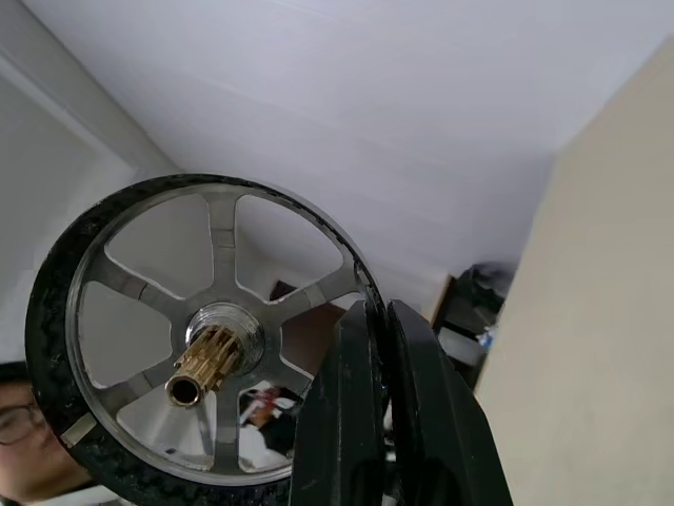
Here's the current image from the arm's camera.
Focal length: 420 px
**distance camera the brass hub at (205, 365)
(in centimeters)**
9.1 cm

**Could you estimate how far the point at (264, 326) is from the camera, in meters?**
0.105 m

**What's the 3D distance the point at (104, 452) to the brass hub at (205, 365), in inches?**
1.6 in

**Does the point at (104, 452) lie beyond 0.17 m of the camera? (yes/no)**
no

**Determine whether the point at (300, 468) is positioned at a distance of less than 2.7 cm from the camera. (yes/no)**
no

